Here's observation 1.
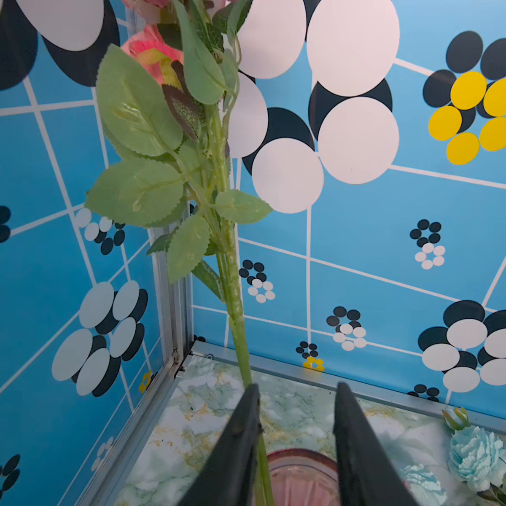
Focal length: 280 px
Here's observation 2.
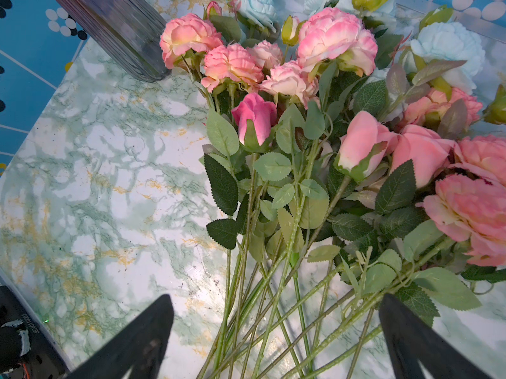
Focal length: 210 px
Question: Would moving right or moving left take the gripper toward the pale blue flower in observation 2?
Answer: right

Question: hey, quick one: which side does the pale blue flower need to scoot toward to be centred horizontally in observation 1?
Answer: left

